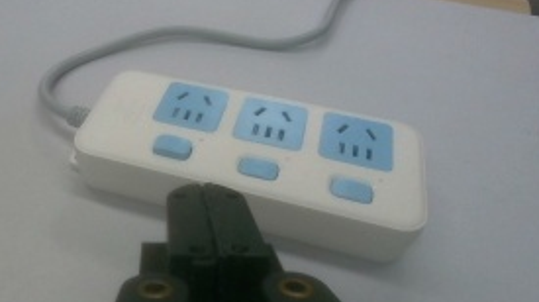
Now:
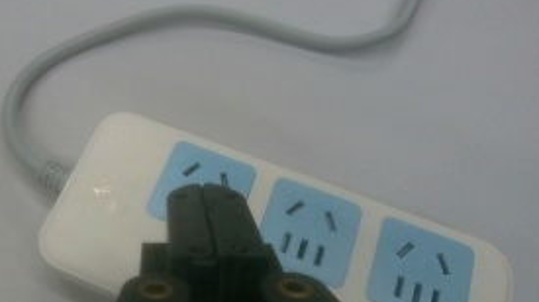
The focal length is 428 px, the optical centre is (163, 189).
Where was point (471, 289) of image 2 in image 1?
[394, 146]
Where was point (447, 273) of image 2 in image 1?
[375, 139]
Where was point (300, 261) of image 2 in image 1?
[268, 138]
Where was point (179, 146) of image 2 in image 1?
[172, 84]
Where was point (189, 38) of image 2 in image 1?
[172, 47]
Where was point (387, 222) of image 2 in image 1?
[327, 115]
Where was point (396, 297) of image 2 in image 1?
[341, 153]
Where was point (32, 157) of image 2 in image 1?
[63, 107]
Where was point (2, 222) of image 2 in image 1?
[39, 159]
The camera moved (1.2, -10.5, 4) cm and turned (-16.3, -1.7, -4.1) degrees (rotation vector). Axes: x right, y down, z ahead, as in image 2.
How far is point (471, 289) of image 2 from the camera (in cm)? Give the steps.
Same point in image 1: (394, 146)
Lens distortion: small
Without the rotation = (394, 146) rotated by (16.3, 1.7, 4.1) degrees = (435, 33)
Disparity in y = 33 - 289 = -256 px
Pixels from centre = 33 - 189 = -156 px
Depth = (focal length * move down - pixels from centre * move ahead) / disparity = (428 * (-10.5) - (-156) * 4) / (-256) = (-4494 - (-624)) / (-256) = -3870 / (-256) = 15.1 cm
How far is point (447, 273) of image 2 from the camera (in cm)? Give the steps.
Same point in image 1: (375, 139)
Lens distortion: small
Without the rotation = (375, 139) rotated by (16.3, 1.7, 4.1) degrees = (415, 24)
Disparity in y = 24 - 273 = -249 px
Pixels from centre = 24 - 189 = -165 px
Depth = (focal length * move down - pixels from centre * move ahead) / disparity = (428 * (-10.5) - (-165) * 4) / (-249) = (-4494 - (-660)) / (-249) = -3834 / (-249) = 15.4 cm
